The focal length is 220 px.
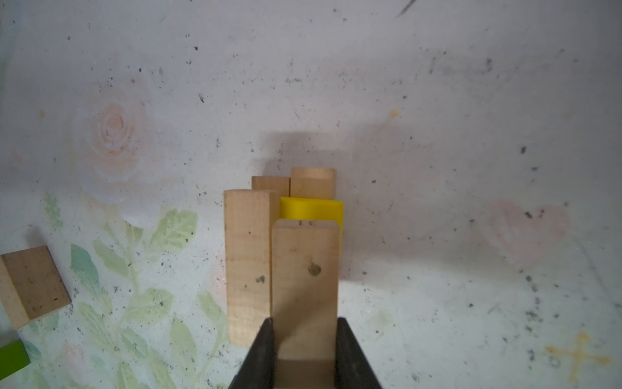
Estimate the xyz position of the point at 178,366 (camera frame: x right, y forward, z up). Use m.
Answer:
(-0.109, 0.187, -0.129)

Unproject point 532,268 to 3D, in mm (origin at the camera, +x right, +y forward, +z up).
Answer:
(117, 112, -30)

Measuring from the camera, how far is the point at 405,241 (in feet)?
0.415

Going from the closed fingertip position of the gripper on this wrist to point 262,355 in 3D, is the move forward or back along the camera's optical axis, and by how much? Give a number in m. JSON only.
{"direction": "back", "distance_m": 0.023}

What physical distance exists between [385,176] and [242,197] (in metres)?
0.080

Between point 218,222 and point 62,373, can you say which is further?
point 62,373

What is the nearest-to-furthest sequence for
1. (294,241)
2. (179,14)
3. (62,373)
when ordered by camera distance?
1. (294,241)
2. (179,14)
3. (62,373)

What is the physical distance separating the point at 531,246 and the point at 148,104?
25.6cm

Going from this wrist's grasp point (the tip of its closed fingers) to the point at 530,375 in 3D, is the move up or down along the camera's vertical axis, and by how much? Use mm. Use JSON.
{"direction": "down", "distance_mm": 35}

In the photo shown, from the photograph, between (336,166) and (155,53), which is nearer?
(336,166)

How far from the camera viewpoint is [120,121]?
17.3 cm

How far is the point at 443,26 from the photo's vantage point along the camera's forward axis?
110 mm

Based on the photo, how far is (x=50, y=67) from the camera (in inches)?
7.34

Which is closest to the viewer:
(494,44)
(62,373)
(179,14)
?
(494,44)

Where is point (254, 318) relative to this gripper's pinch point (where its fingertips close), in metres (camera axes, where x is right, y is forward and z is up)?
(-0.024, 0.014, -0.002)

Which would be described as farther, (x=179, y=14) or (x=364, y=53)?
(x=179, y=14)

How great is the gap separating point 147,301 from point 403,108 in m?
0.239

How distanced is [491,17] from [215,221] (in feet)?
0.623

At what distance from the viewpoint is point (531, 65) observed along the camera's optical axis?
103 mm

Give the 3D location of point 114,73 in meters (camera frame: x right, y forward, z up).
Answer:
(-0.148, 0.169, 0.096)

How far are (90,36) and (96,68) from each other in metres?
0.022

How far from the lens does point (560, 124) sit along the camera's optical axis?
0.336 ft

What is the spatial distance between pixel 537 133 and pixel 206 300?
225 mm

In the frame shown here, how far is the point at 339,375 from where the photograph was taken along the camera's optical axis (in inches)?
2.96

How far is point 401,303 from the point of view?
13.1 cm

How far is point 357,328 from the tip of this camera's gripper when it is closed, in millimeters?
62

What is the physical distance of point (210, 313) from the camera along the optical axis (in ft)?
0.562
